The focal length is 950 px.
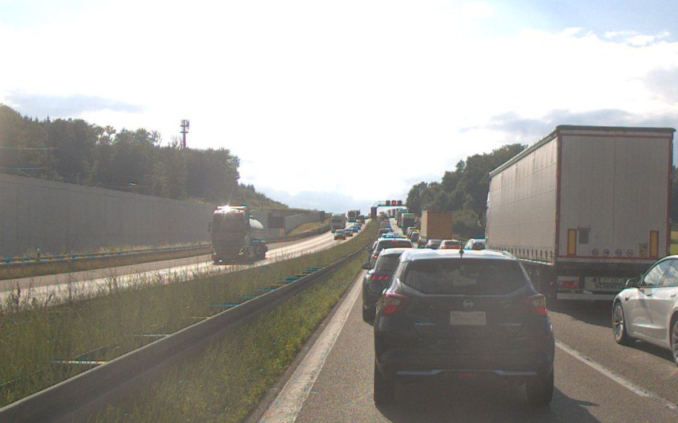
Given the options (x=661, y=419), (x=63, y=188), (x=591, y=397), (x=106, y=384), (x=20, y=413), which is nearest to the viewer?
(x=20, y=413)

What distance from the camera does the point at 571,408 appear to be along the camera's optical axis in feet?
29.2

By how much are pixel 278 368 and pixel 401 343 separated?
2877mm

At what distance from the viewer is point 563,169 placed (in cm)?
2060

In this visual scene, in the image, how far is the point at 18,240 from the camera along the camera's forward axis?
6539 centimetres

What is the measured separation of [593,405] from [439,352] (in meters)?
1.67

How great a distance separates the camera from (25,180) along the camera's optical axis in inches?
2637

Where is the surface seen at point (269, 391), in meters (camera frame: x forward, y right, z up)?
(10.06, -0.73, -1.82)

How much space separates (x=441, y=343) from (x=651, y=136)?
13.5 metres

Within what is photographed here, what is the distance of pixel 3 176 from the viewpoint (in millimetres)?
63244

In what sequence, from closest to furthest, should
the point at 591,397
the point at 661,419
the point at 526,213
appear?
1. the point at 661,419
2. the point at 591,397
3. the point at 526,213

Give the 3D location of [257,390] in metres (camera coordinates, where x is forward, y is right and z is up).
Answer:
(9.61, -0.82, -1.72)

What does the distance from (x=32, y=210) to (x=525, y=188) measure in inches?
1972

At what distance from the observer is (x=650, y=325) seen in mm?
13406

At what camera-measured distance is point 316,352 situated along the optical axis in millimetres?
13345

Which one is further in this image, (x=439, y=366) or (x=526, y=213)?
(x=526, y=213)

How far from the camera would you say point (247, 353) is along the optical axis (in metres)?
10.3

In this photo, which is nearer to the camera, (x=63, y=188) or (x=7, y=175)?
(x=7, y=175)

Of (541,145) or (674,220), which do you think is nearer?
(674,220)

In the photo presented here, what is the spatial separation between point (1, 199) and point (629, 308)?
5504 cm

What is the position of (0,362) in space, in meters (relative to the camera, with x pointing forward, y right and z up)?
(5.67, -1.97, -0.85)

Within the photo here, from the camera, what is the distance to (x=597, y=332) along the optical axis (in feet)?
54.1

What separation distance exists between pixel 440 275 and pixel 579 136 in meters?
12.8
